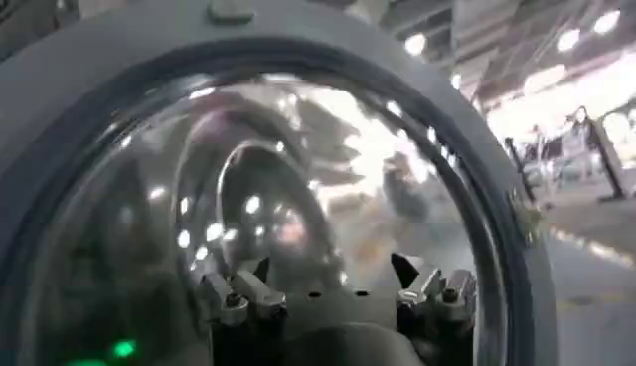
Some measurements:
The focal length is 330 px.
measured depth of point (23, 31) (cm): 39.7
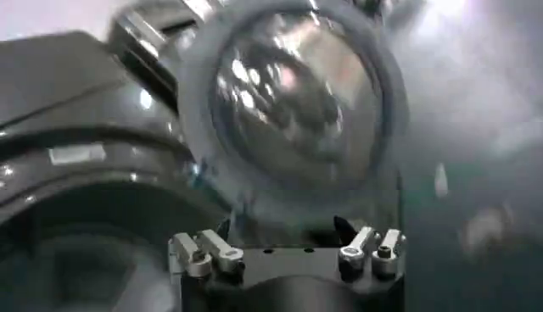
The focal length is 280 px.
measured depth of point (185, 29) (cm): 78.2
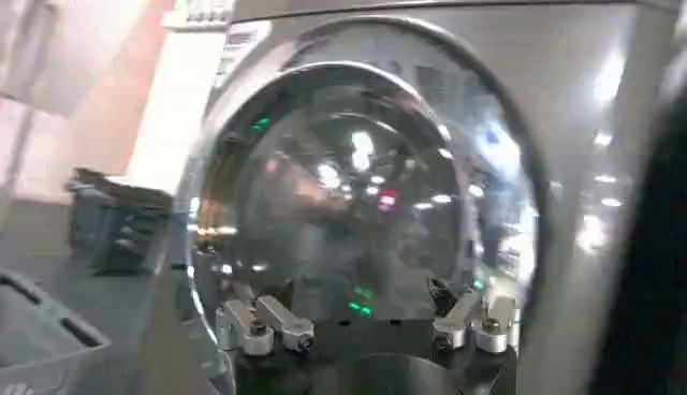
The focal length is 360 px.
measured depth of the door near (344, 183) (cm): 53.2
